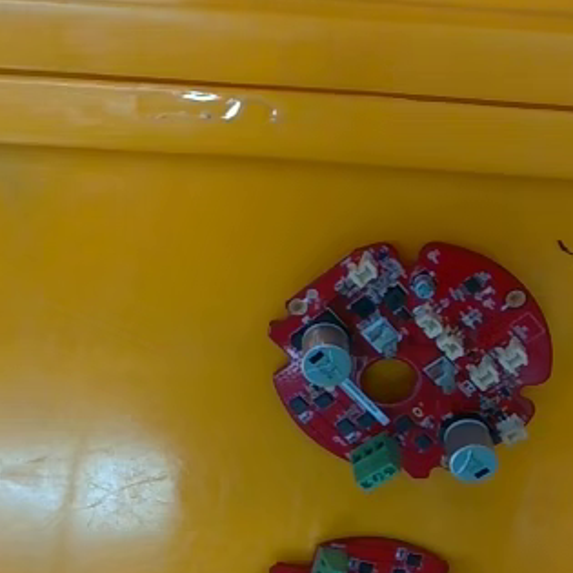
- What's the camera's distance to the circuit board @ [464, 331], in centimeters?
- 23 centimeters.
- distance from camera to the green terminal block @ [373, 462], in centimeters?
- 25 centimeters.
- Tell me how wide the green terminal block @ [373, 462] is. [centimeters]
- 2 centimeters.
